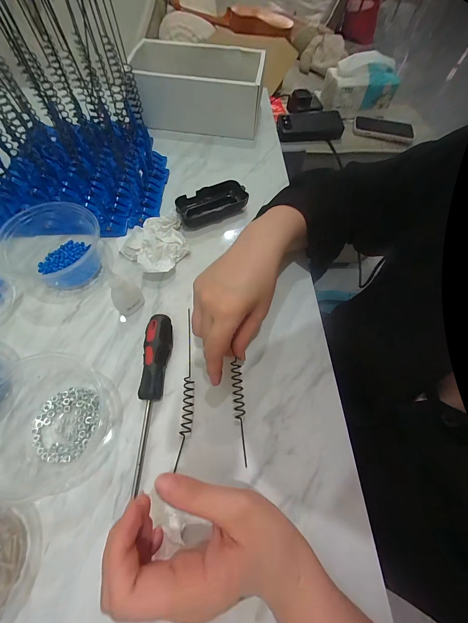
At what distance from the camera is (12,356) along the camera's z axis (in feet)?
0.97

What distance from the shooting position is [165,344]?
0.941 ft

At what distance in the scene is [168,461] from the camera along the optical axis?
24.7 centimetres

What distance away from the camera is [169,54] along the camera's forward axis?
48.2cm

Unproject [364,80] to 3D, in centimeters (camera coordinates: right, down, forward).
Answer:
(29.1, -51.6, 56.4)

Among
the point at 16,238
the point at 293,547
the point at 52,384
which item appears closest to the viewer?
the point at 293,547

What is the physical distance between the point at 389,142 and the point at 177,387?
0.73 meters

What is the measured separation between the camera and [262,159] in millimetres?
457

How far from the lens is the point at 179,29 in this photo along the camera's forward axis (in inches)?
36.16

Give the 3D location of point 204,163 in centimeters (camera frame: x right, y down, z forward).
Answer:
(-5.3, -26.5, 45.3)

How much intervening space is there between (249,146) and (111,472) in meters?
0.55

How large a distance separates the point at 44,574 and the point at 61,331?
0.23 m

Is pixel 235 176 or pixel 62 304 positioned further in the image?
pixel 235 176

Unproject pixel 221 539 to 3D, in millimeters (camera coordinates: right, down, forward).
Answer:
(-8, 148, 163)

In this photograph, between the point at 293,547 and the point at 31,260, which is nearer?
the point at 293,547

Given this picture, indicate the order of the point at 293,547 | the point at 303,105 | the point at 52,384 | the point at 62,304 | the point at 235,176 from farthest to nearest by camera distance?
the point at 303,105 > the point at 235,176 > the point at 62,304 > the point at 52,384 > the point at 293,547

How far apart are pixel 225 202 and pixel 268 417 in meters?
0.33

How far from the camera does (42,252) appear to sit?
35.4 cm

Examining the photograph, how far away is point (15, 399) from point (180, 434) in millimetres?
185

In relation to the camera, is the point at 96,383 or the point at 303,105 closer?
the point at 96,383

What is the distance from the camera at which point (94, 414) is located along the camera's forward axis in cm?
26.7

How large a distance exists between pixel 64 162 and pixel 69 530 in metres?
0.49

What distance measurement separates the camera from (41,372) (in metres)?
0.29
